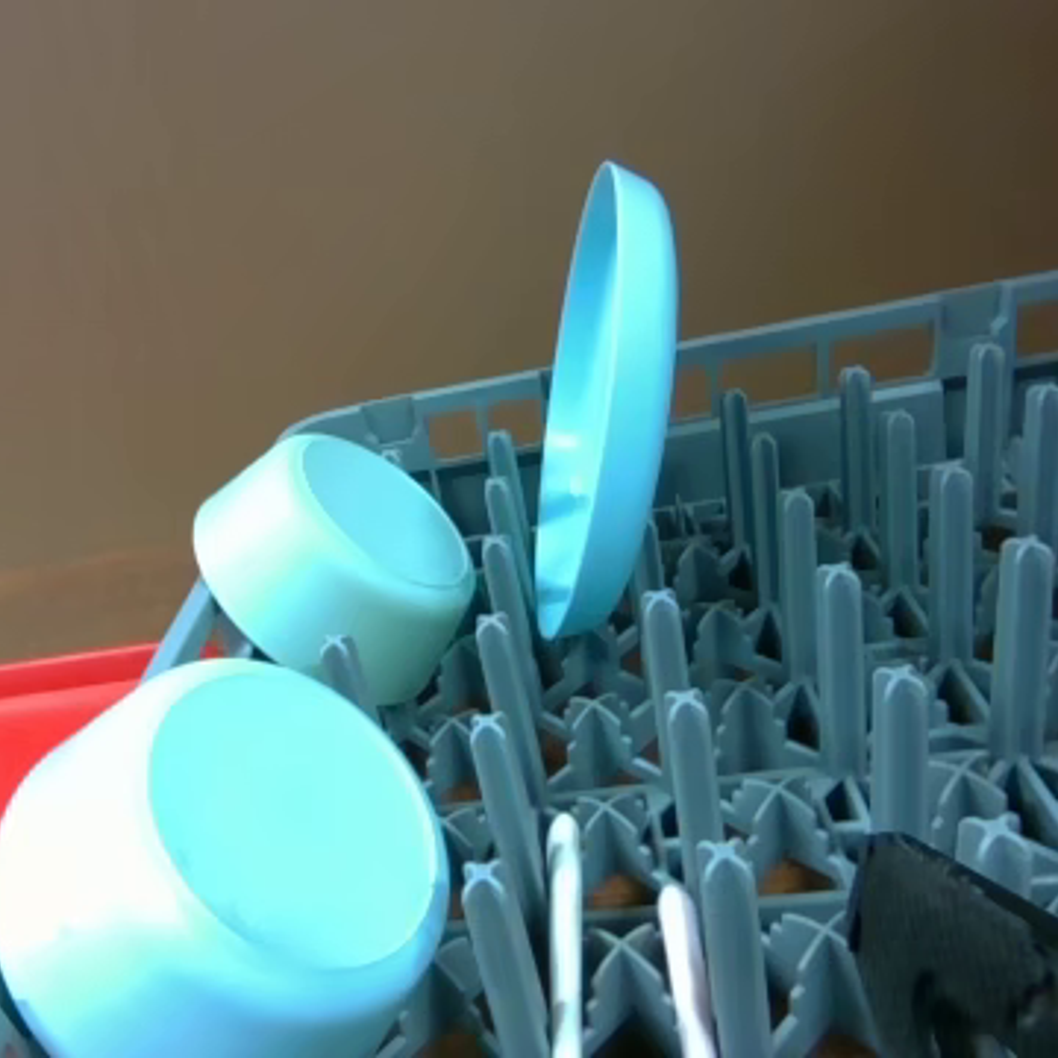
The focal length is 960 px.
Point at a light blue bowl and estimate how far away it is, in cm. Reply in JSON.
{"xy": [612, 386], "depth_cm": 28.9}
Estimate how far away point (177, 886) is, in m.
0.197
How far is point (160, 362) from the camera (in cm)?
61.0
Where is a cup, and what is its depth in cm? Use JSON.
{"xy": [218, 883], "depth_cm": 20.3}
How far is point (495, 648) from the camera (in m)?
0.298
